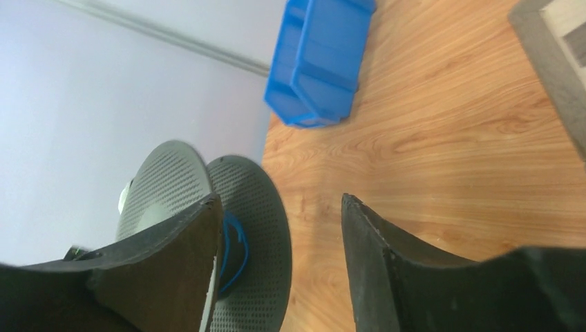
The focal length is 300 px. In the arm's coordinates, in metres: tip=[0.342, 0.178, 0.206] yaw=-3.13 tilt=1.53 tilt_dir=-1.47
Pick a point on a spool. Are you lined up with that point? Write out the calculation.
Spool: at (256, 229)
Spot straight below the gripper: (518, 252)
Gap right in the picture ~ -0.089 m
Gap up in the picture ~ 0.020 m
Picture right, in the arm's axes = (cos(yaw), sin(yaw)) = (cos(-3.13), sin(-3.13)) = (-1.000, -0.012)
Picture up, in the arm's axes = (-sin(yaw), cos(yaw)) = (0.012, -1.000)
Move = gap right * picture right + gap up * picture up = -0.089 * (-1.000, -0.012) + 0.020 * (0.012, -1.000) = (0.089, -0.019) m
New position = tip + move = (0.342, 0.178) + (0.089, -0.019) = (0.431, 0.159) m
Distance to move = sqrt(0.089**2 + (-0.019)**2) = 0.091 m
Lined up (within 0.02 m)? 0.091 >= 0.02, so no
